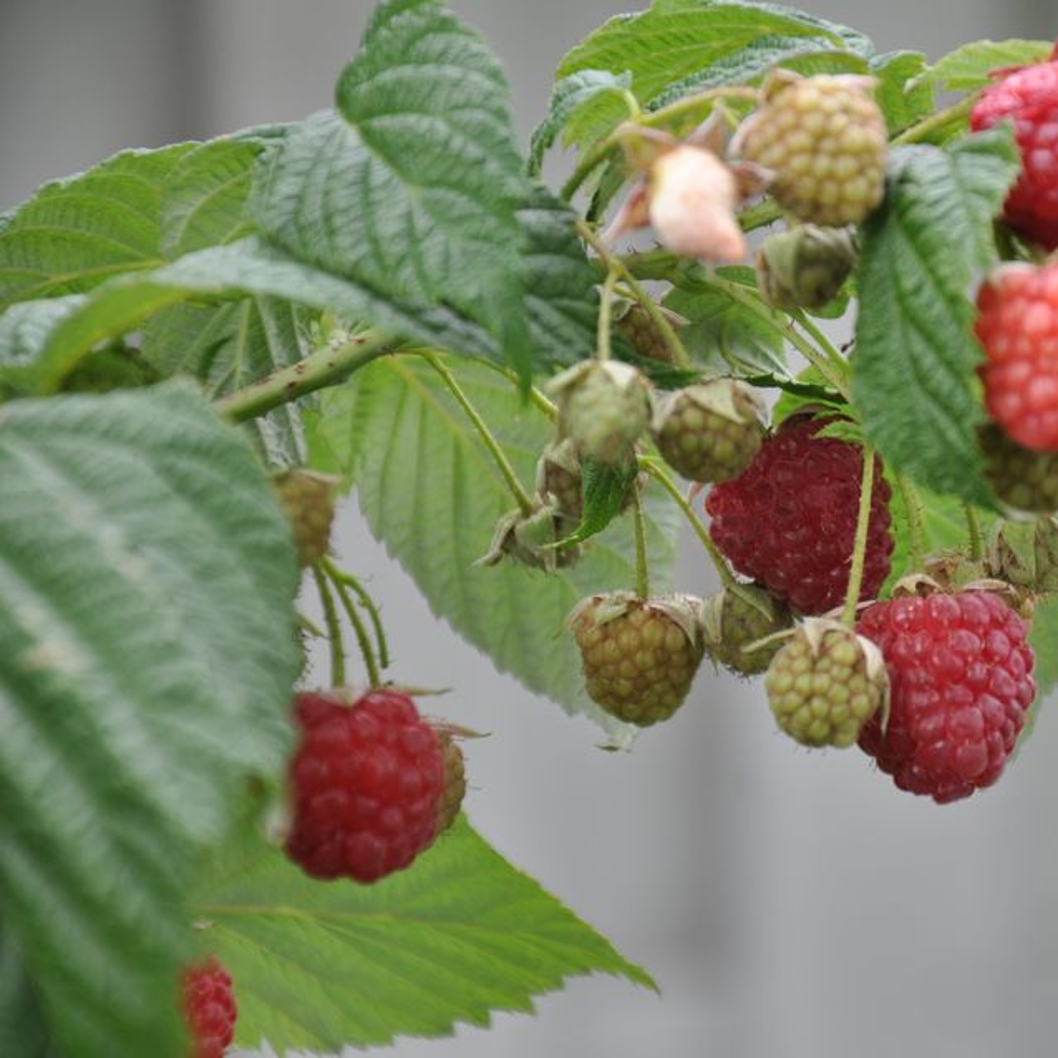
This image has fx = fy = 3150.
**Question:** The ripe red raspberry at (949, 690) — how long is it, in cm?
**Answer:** about 2.1 cm

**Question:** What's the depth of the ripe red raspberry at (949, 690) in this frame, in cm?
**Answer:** about 31.3 cm

